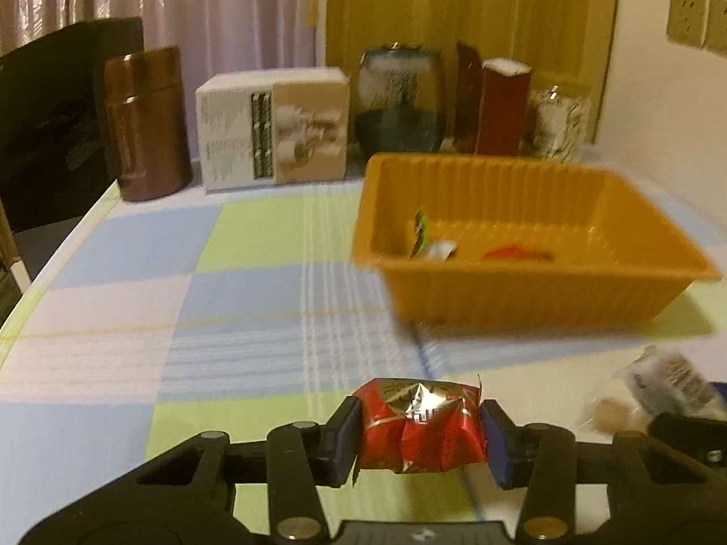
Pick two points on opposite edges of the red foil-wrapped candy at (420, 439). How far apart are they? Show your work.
Physical size: about 3.3 cm
Opposite edges: (418, 381), (422, 472)
Apparent size = sqrt((422 - 418)^2 + (472 - 381)^2) = 91 px
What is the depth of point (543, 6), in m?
0.561
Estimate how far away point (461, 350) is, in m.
0.287
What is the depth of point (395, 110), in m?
0.511
